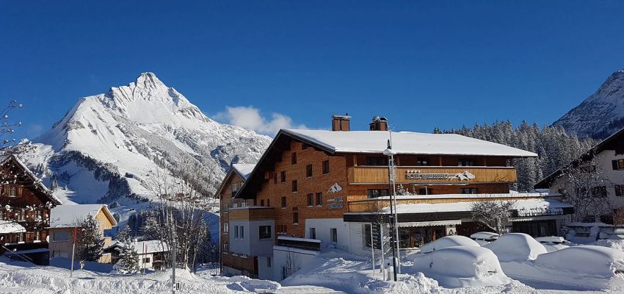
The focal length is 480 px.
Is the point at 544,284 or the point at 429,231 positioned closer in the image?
the point at 544,284

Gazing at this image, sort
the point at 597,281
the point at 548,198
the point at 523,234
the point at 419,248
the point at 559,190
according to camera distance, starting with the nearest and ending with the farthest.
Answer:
the point at 597,281, the point at 523,234, the point at 419,248, the point at 548,198, the point at 559,190

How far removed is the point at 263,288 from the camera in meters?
20.3

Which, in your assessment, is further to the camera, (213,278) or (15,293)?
(213,278)

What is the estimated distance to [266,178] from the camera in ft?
152

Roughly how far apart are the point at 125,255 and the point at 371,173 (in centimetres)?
3587

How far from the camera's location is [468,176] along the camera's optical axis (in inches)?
1430

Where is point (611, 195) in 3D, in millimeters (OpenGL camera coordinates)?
(26258, -4221, -41719)

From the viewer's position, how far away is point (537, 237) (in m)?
30.8

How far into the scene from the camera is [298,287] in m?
20.6

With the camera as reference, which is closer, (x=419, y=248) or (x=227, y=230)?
(x=419, y=248)

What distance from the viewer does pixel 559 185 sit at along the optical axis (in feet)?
153

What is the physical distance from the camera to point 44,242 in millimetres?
47688

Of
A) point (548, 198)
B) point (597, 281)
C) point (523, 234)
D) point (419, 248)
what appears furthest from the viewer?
point (548, 198)

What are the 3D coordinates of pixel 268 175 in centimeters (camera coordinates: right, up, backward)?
(-422, -273, -4597)

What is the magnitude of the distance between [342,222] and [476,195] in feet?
31.3

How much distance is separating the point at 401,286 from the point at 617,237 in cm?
2048

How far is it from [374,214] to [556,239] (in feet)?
35.8

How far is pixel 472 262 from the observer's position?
63.7 ft

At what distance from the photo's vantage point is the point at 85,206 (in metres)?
76.1

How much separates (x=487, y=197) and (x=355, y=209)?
30.3 feet

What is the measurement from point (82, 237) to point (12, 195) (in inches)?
648

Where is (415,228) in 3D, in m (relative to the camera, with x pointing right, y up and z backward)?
(6.67, -5.26, -30.53)
